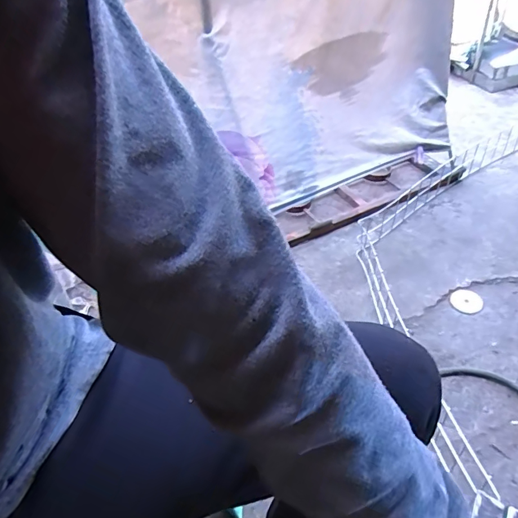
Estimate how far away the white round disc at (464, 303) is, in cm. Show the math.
Endpoints: (449, 301), (483, 301)
Physical span ≈ 8.1 cm
Apparent span = 483 − 449 = 34 px
Focal length ≈ 440 px
Distance = focal length × physical span / apparent span = 440 × 8.1 / 34 = 104.8 cm
